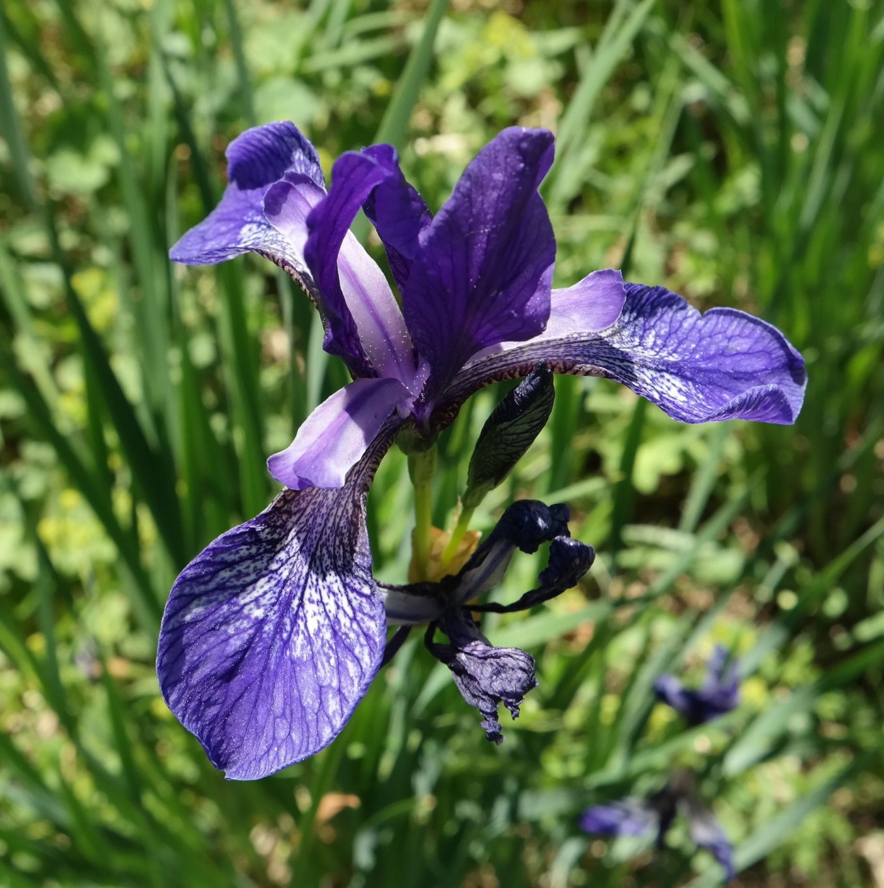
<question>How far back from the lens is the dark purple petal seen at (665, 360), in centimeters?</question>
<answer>16.8 cm</answer>
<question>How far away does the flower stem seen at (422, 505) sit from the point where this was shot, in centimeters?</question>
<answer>16.9 cm</answer>
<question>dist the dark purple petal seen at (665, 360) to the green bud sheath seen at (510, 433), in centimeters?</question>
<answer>2.3 cm</answer>
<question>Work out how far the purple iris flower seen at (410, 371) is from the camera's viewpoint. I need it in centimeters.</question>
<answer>16.3 cm</answer>
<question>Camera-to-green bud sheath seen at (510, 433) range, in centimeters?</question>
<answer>16.0 cm</answer>
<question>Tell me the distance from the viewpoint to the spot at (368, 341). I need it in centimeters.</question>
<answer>16.2 cm</answer>
